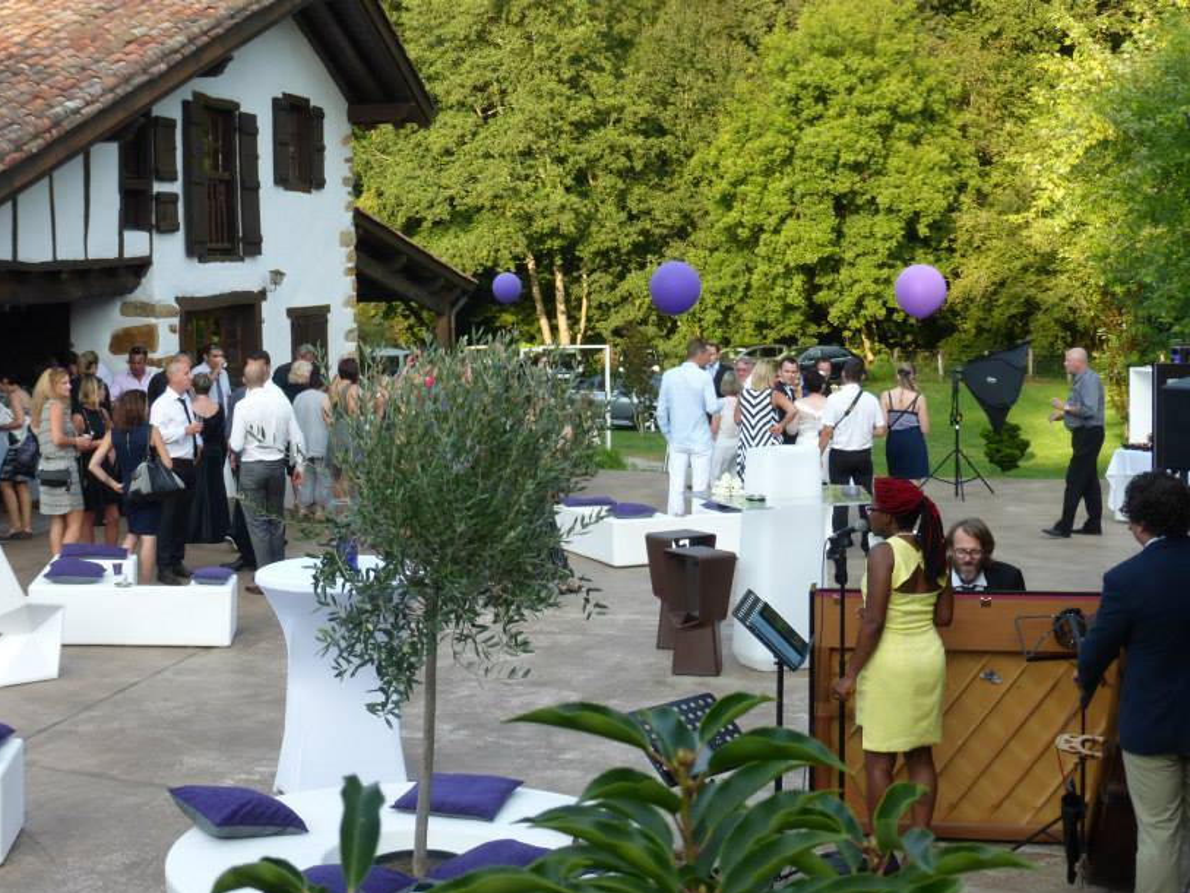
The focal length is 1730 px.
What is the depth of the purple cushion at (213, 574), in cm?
1104.7
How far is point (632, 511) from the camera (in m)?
14.312
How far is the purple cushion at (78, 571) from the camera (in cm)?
1113.3
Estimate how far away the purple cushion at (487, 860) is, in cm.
544.3
